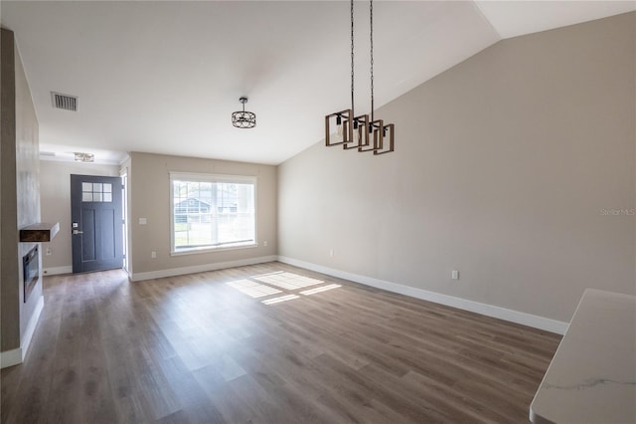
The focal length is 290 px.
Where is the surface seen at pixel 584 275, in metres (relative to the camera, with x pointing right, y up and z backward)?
(2.87, -0.68, -3.10)

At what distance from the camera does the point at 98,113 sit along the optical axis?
401cm

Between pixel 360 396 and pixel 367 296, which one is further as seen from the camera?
pixel 367 296

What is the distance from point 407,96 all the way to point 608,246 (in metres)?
3.09

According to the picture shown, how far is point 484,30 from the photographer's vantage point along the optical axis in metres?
3.35

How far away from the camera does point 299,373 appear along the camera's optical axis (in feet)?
8.08

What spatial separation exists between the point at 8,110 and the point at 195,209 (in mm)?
3837

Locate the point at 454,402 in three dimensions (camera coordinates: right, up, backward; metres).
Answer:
(1.00, -1.39, -2.11)

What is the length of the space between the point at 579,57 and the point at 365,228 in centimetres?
348

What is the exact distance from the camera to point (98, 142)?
16.5 feet

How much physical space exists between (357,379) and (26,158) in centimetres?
401

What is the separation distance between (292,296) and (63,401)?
2.85 meters

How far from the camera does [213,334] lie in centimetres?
320

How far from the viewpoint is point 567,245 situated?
10.5 ft

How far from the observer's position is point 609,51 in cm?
295

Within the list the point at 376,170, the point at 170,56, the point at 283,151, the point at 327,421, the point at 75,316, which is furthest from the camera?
the point at 283,151

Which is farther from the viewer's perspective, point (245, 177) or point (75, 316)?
point (245, 177)

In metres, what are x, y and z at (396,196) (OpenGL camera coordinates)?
(1.27, 0.25, -4.69)

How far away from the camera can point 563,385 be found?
737 millimetres

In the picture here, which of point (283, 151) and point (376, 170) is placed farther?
point (283, 151)

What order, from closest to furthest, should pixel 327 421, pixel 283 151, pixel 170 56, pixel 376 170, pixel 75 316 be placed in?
1. pixel 327 421
2. pixel 170 56
3. pixel 75 316
4. pixel 376 170
5. pixel 283 151

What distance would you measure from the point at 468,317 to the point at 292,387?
8.44 feet

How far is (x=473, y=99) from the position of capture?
383 cm
